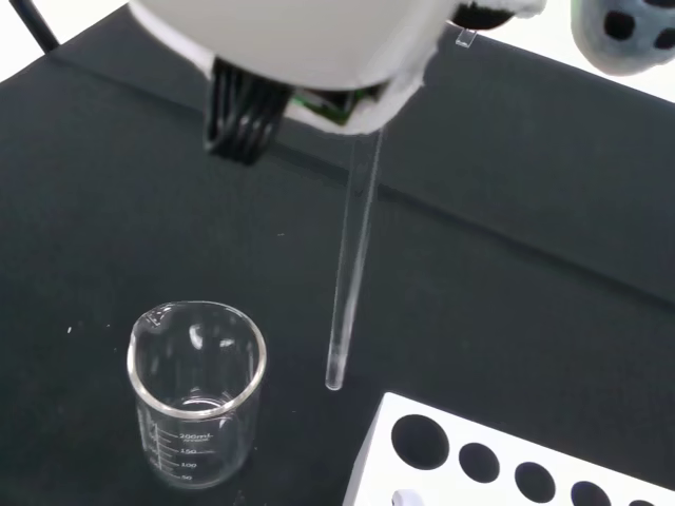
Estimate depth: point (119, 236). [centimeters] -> Roughly 48.6 centimeters from the viewpoint.
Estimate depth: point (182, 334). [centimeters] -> Roughly 35.1 centimeters from the viewpoint.
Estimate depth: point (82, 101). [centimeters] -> Roughly 58.1 centimeters from the viewpoint.
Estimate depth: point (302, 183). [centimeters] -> Roughly 55.6 centimeters from the viewpoint.
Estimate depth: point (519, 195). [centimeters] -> Roughly 59.1 centimeters from the viewpoint.
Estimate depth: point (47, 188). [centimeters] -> Roughly 50.7 centimeters from the viewpoint.
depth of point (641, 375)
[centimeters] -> Approximately 47.8 centimeters.
